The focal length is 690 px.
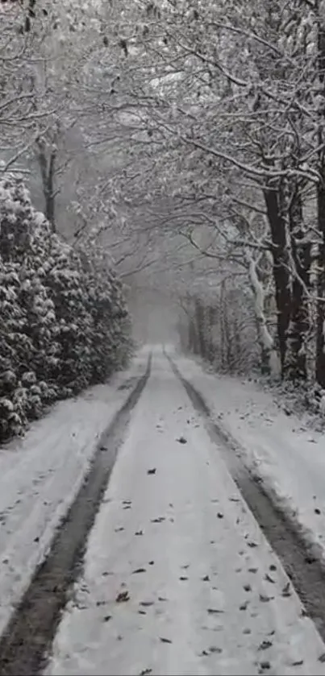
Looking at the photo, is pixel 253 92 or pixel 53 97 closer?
pixel 253 92

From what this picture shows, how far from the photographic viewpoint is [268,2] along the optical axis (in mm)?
13023

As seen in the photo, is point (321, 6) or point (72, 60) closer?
point (321, 6)

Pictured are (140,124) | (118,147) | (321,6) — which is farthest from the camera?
(118,147)

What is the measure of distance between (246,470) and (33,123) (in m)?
7.84

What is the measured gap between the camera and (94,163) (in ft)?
90.9

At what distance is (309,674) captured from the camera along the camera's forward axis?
4.49 meters

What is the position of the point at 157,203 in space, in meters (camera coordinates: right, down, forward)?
(-0.15, -4.18, 21.31)

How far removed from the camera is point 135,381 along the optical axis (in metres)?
28.4

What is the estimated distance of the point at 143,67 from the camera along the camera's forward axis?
14.9 meters

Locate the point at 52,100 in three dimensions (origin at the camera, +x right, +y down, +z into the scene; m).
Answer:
(-2.40, -5.20, 15.02)

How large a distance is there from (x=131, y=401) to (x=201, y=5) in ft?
35.5

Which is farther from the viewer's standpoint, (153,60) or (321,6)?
(153,60)

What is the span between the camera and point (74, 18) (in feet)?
33.9

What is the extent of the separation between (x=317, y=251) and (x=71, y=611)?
1692 centimetres

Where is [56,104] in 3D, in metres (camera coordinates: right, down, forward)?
(-2.27, -4.98, 14.65)

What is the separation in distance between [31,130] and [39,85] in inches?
60.3

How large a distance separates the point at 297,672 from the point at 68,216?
2852cm

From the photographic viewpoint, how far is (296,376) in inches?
786

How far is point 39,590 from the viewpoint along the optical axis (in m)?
5.88

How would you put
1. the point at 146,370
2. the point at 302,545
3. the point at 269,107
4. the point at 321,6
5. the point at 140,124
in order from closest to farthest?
the point at 302,545 < the point at 321,6 < the point at 269,107 < the point at 140,124 < the point at 146,370

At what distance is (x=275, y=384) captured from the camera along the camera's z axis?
70.5 ft

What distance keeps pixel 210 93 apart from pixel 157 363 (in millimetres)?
29026
